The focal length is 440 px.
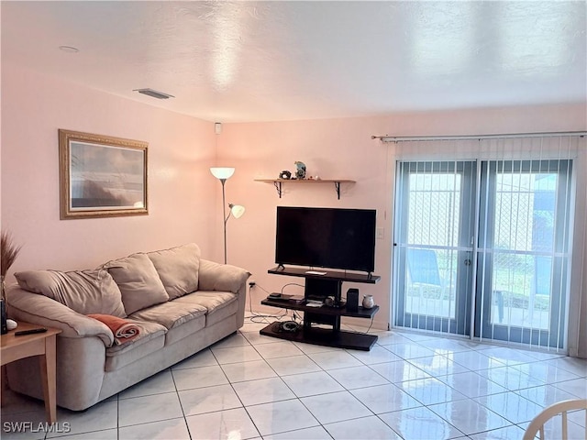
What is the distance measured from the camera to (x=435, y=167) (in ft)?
15.0

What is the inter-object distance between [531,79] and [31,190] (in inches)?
151

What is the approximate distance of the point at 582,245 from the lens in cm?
408

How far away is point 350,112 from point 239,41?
2.34 m

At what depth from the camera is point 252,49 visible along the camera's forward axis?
2672mm

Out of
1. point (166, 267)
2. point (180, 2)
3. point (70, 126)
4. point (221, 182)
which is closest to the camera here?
point (180, 2)

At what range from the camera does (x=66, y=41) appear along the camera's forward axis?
103 inches

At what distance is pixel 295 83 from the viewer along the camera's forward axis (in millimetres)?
3502

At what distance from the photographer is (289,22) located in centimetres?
223

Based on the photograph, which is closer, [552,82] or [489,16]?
[489,16]

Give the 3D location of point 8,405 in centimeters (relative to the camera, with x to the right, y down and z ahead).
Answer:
(-193, 126, 297)

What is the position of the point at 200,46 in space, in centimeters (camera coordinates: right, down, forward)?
(-56, -105, 264)

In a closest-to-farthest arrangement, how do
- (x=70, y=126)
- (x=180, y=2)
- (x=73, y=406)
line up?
1. (x=180, y=2)
2. (x=73, y=406)
3. (x=70, y=126)

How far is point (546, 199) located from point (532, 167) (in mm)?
332

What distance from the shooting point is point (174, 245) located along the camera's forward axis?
4.99 meters

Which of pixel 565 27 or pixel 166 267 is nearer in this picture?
pixel 565 27

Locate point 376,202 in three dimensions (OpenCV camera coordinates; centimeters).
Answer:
(92, -20, 486)

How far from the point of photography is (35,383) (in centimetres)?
294

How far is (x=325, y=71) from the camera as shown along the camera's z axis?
10.2 ft

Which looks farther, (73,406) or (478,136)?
(478,136)

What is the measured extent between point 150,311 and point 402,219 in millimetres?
2724

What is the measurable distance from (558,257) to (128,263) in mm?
3976

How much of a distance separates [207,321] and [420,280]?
2265mm
